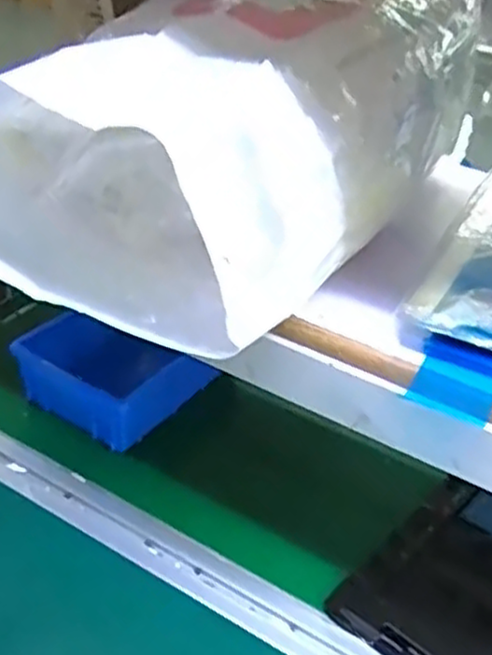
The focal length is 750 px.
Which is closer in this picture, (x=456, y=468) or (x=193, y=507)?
(x=456, y=468)

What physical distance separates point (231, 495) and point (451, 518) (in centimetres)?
20.5

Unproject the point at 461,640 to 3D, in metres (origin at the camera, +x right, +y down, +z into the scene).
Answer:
(0.150, 0.218, 0.515)

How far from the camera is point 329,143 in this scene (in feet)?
1.230

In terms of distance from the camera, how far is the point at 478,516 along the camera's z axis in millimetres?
607

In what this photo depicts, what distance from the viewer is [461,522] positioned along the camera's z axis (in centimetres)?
60.3

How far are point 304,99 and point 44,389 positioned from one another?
388 millimetres

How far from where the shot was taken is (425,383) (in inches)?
15.44

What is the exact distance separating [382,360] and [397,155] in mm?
125

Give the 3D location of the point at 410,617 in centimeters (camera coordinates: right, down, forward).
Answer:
(11.7, 20.6, 52.6)

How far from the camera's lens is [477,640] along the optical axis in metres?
0.516

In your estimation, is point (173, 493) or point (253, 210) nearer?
point (253, 210)

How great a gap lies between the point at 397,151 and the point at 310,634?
328 millimetres

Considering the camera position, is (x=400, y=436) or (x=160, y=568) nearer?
(x=400, y=436)

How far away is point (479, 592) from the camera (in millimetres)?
550

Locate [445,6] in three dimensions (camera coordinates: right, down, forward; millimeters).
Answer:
(132, -212, 510)

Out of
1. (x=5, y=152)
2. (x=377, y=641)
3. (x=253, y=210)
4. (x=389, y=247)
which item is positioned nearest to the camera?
(x=253, y=210)

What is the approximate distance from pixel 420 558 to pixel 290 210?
32.5 cm

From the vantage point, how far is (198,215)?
339 millimetres

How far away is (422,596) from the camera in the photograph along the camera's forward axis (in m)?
0.542

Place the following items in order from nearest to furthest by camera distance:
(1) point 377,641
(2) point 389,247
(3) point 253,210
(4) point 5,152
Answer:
(3) point 253,210, (4) point 5,152, (1) point 377,641, (2) point 389,247

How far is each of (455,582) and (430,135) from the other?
1.059 ft

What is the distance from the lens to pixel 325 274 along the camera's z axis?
1.364 ft
